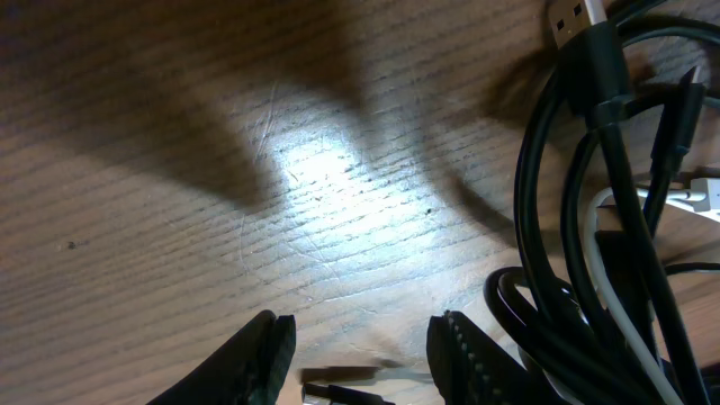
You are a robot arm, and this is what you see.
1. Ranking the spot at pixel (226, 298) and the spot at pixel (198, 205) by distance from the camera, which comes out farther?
spot at pixel (226, 298)
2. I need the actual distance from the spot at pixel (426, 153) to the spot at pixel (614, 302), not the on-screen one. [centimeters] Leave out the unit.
6.6
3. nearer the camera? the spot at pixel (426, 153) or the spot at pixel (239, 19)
spot at pixel (239, 19)
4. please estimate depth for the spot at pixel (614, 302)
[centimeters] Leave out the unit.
9.8
